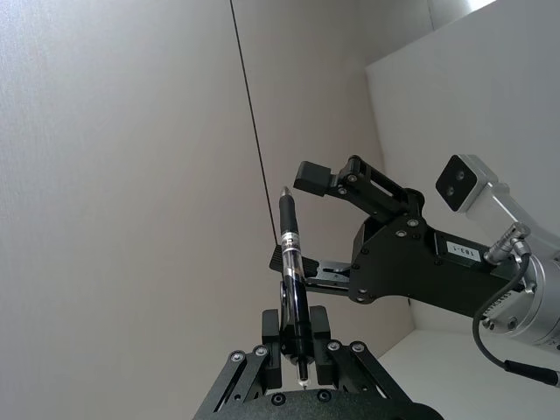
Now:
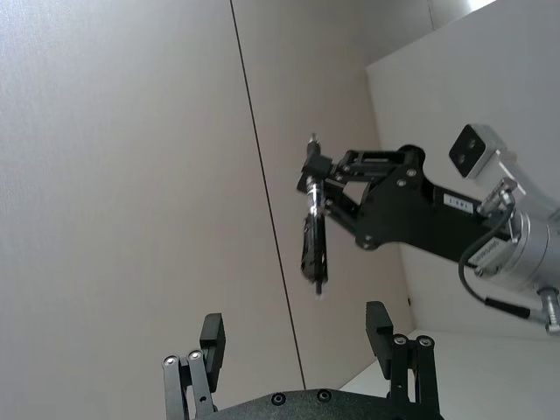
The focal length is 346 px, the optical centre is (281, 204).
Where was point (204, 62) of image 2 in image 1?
[204, 62]
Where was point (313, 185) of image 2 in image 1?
moved
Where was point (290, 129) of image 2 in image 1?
[289, 129]
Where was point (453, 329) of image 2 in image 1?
[453, 329]
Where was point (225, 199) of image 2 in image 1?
[224, 199]
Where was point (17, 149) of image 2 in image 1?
[17, 148]
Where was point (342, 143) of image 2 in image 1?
[342, 143]
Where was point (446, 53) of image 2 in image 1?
[446, 54]
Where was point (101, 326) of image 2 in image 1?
[101, 326]
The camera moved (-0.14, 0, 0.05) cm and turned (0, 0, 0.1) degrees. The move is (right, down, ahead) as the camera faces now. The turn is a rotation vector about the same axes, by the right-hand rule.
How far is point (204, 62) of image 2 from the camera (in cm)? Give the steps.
Match in image 1: (204, 62)
Lens distortion: small
Corrected for the turn = (204, 62) rotated by (0, 0, -0.1) degrees = (204, 62)
Shift in x = 204 - 204 = 0 px, too small to triangulate
Depth ~ 55.2 cm
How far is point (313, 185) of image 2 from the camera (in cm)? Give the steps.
Match in image 1: it moved, so can't triangulate
Depth ~ 25.6 cm
